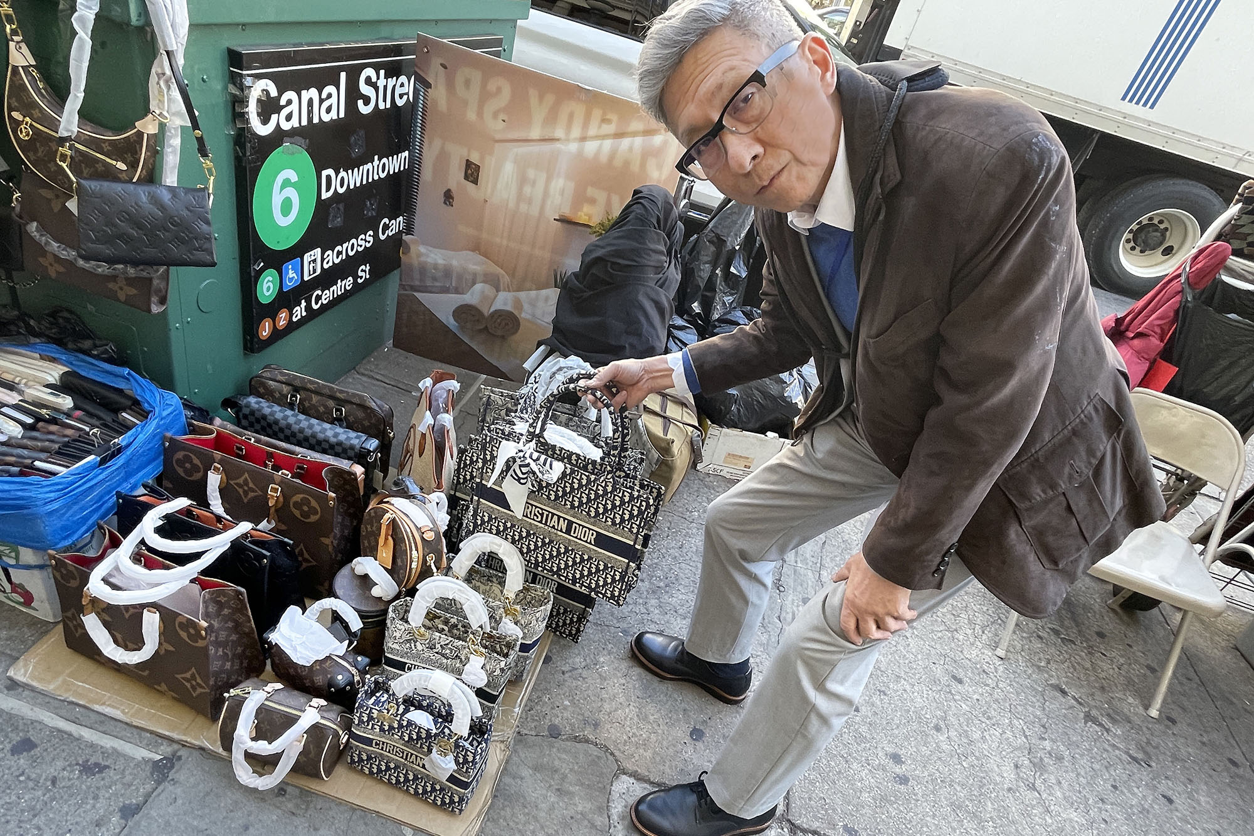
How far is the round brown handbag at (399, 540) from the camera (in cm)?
211.7
